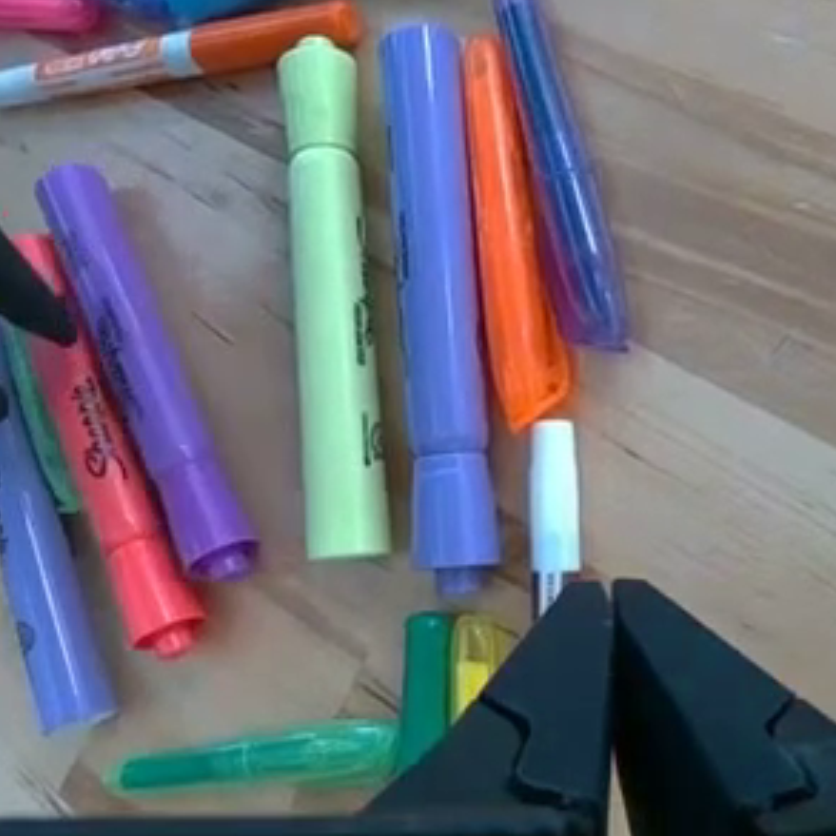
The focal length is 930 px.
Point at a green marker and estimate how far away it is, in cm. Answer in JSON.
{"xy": [335, 346], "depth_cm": 20.1}
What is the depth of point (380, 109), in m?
0.217
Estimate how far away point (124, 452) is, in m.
0.228
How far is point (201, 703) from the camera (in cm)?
22.9
